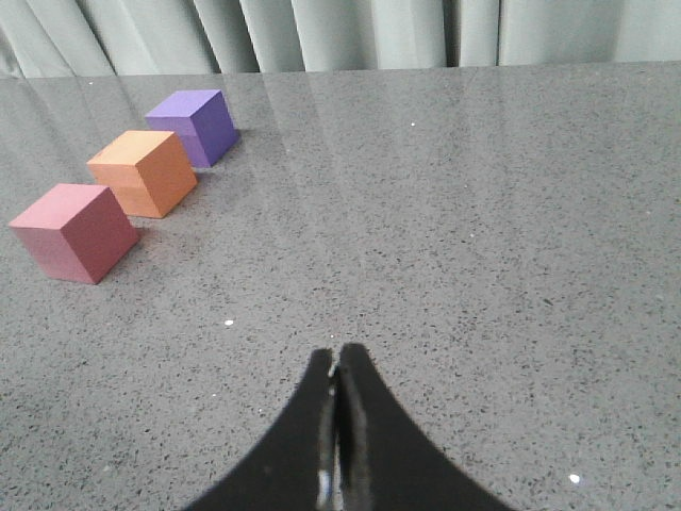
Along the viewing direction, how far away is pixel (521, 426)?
About 0.271 m
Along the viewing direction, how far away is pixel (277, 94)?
About 0.676 m
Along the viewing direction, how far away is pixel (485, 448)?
About 0.266 m
